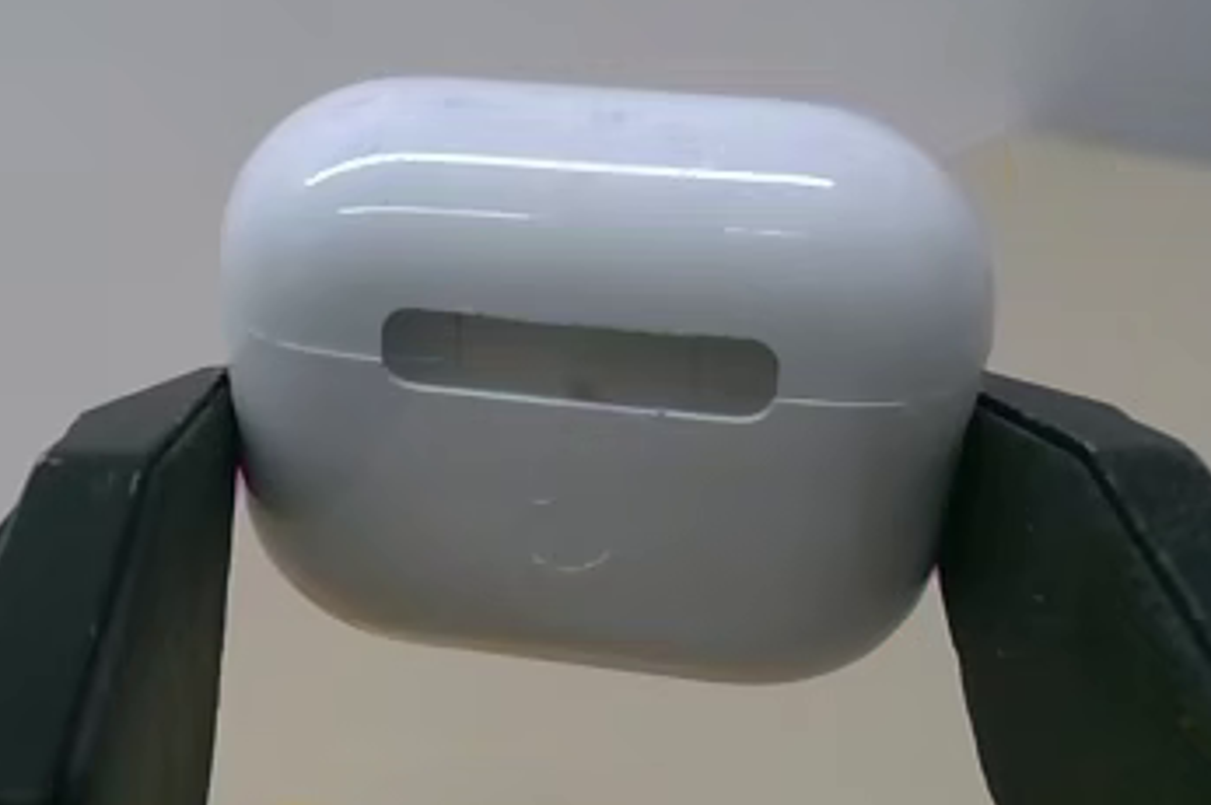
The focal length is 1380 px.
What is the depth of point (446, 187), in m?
0.086
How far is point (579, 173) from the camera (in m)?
0.085
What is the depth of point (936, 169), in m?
0.085
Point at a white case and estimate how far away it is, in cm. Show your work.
Pixel: (600, 376)
Edges: (234, 355), (971, 404)
Apparent size = √((971 - 234)² + (404 - 355)²) = 739 px
Actual size ≈ 4.7 cm
Distance from the camera = focal length · actual size / apparent size = 1380 · 4.7 / 739 = 8.8 cm
